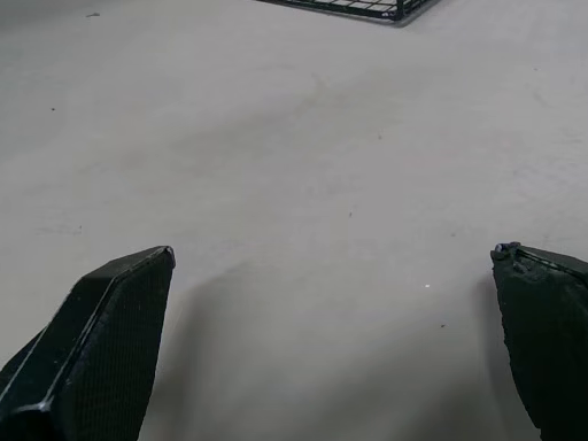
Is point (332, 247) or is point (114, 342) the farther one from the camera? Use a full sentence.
Comparing how far point (332, 247) and point (114, 342) are from the camera, the farther is point (332, 247).

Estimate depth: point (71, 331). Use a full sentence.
From the viewpoint of this photo, point (71, 331) is 2.5 inches away.

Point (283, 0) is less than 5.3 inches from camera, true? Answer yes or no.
No.

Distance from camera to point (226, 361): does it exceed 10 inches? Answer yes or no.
No.

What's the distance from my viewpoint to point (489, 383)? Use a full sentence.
In this image, the depth of point (489, 383) is roughly 3.9 inches.

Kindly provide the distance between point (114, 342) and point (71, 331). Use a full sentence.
Taking depth into account, point (114, 342) and point (71, 331) are 0.3 inches apart.

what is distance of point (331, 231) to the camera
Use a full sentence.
Point (331, 231) appears at a camera distance of 5.3 inches.

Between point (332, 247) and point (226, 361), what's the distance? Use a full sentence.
The vector from point (332, 247) to point (226, 361) has a length of 1.7 inches.

